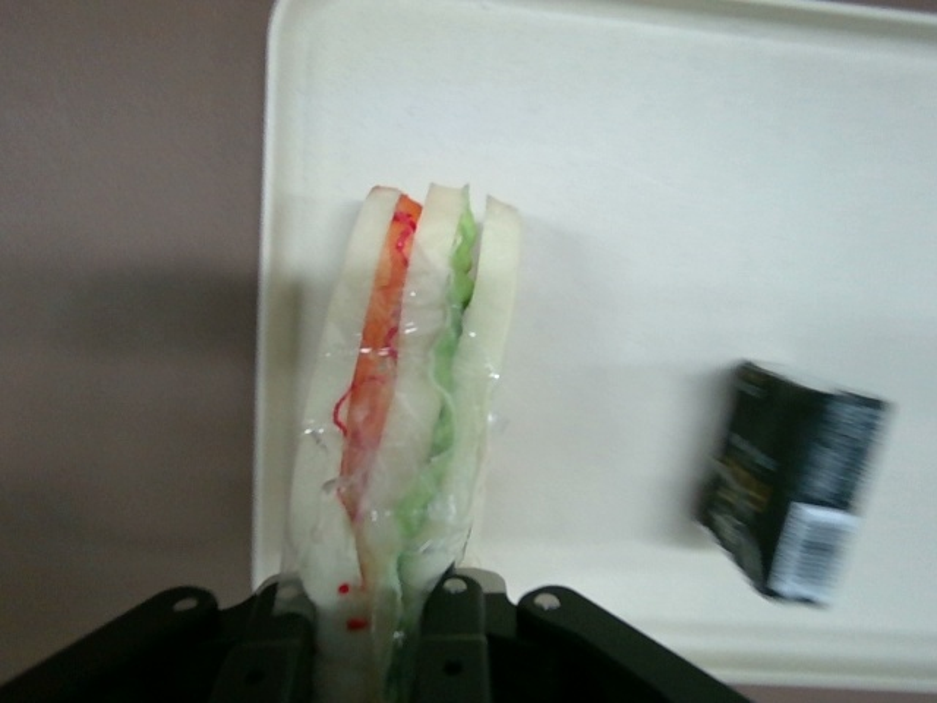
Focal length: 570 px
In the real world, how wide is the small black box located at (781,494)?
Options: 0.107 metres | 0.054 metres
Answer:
0.054 metres
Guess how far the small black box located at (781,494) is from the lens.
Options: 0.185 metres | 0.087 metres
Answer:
0.185 metres
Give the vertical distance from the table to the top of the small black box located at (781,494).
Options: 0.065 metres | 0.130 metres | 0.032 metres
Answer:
0.065 metres
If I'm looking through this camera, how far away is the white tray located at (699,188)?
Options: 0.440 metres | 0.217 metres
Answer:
0.217 metres
